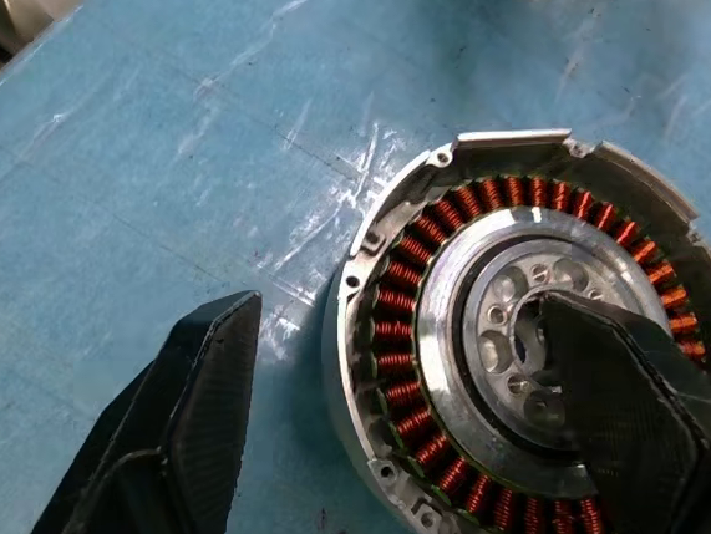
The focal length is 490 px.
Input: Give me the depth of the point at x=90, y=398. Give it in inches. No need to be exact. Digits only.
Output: 4
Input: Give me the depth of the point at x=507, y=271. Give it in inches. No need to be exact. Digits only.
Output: 4
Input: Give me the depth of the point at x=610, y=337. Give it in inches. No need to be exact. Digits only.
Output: 3
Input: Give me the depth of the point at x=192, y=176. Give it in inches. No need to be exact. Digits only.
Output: 5
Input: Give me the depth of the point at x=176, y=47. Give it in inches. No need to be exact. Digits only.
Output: 5
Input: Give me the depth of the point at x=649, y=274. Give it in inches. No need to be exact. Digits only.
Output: 5
